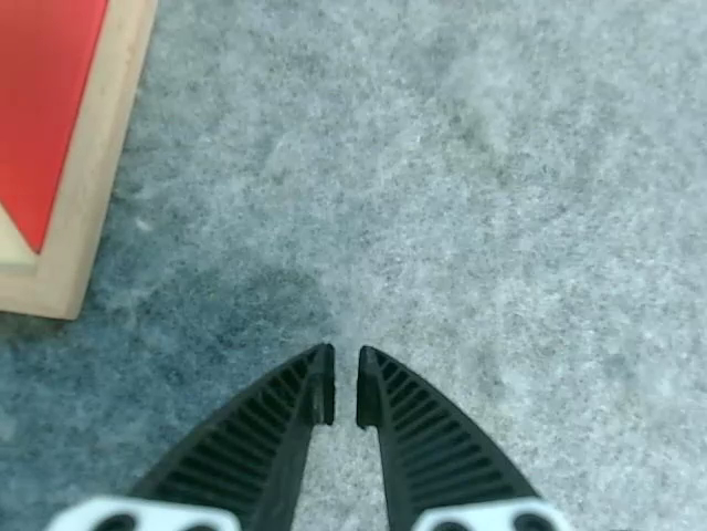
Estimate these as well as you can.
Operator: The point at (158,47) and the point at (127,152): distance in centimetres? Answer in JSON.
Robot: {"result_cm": 3.3}
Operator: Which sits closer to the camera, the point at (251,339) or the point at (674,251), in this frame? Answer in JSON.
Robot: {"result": "point at (251,339)"}
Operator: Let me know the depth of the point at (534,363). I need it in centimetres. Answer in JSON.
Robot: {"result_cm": 14.4}
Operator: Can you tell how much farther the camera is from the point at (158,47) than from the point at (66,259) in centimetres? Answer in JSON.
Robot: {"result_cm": 2.1}
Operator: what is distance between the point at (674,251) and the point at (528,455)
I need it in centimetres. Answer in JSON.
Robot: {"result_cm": 7.9}
